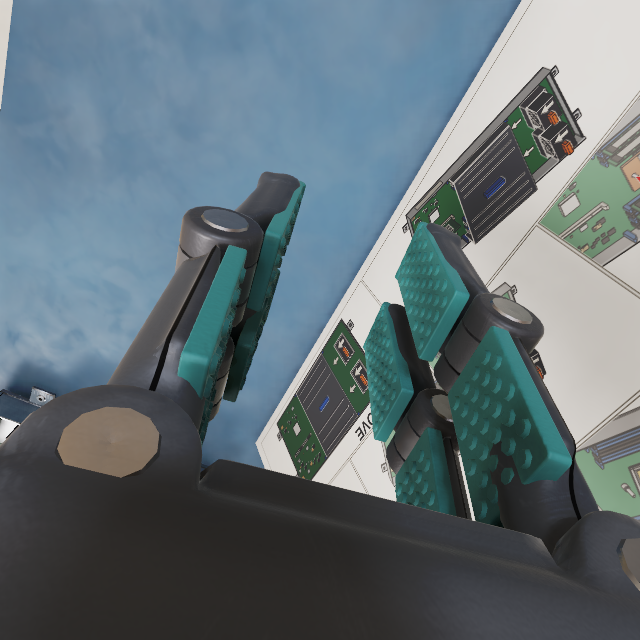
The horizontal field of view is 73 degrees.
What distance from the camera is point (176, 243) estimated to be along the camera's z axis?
0.331 m

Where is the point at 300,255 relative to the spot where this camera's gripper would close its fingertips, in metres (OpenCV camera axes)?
(-0.020, -0.043, 0.202)

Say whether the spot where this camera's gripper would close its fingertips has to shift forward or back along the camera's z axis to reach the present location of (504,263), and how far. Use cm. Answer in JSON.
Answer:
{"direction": "forward", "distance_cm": 10.5}

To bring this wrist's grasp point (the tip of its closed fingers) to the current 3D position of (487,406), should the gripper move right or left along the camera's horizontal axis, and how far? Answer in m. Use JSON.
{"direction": "right", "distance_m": 0.025}

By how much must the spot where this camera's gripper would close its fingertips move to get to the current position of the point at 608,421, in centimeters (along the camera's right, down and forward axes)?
(12.1, 5.1, 5.9)

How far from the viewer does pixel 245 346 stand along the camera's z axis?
106 millimetres

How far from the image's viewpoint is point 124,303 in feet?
1.187

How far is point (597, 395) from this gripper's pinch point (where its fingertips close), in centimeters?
14.0

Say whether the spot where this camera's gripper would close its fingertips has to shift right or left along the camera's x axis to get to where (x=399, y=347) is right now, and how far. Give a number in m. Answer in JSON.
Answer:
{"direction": "right", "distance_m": 0.018}

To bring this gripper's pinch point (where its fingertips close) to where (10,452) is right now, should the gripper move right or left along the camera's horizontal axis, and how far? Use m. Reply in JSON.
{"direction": "left", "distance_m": 0.030}

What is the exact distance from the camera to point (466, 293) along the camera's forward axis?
0.314ft

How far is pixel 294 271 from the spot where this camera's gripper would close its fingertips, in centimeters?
21.3

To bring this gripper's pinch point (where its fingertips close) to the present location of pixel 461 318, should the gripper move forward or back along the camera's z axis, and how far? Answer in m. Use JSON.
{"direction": "back", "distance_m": 0.025}

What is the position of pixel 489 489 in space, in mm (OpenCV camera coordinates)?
(26, 26, 67)

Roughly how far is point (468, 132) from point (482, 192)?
41 mm

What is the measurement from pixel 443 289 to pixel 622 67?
0.180 meters

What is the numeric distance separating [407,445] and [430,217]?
20.1cm

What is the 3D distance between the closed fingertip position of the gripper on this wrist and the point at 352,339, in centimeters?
20.2

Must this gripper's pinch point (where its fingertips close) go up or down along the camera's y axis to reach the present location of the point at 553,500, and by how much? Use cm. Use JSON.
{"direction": "down", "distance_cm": 3.1}

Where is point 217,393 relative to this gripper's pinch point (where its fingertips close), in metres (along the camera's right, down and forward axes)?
(-0.030, 0.024, -0.025)
